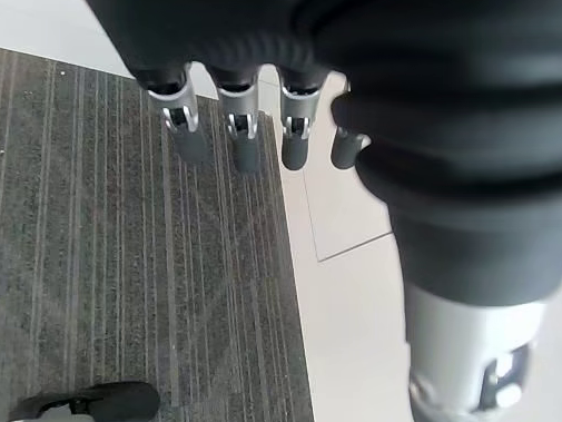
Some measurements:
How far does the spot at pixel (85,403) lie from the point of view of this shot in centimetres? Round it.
47 centimetres
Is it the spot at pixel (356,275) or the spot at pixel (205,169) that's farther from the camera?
the spot at pixel (205,169)
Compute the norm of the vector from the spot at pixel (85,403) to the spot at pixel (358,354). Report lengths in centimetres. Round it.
41 centimetres
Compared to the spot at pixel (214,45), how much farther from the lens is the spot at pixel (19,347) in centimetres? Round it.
43 centimetres
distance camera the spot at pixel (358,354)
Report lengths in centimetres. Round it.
56 centimetres
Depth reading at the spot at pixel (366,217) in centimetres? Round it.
57 centimetres
